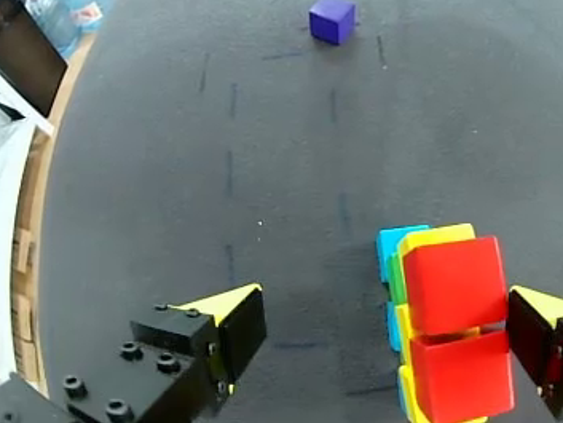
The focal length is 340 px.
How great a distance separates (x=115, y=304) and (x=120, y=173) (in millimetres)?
109

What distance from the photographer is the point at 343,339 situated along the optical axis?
209 millimetres

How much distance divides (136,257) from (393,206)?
0.20 meters

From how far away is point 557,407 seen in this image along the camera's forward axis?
0.06 m

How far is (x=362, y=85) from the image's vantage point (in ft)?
0.84

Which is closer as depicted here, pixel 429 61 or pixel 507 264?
pixel 507 264

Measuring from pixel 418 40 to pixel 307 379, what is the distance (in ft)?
0.97

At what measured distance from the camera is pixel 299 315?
219 mm

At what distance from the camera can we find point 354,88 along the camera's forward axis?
0.845 ft

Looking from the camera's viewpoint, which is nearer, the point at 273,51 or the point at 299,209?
the point at 299,209

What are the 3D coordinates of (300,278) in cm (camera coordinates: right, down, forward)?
(1.2, 4.5, 22.5)

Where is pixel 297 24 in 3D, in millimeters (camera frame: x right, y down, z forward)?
(6, -177, 289)

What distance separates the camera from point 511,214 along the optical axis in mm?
206

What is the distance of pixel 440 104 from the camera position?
240mm

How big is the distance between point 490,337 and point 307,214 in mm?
158

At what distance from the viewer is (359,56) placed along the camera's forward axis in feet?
0.87

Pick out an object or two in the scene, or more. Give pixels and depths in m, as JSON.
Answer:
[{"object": "red cubes", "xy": [460, 323], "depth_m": 0.093}]

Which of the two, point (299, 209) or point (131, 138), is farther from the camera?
point (131, 138)
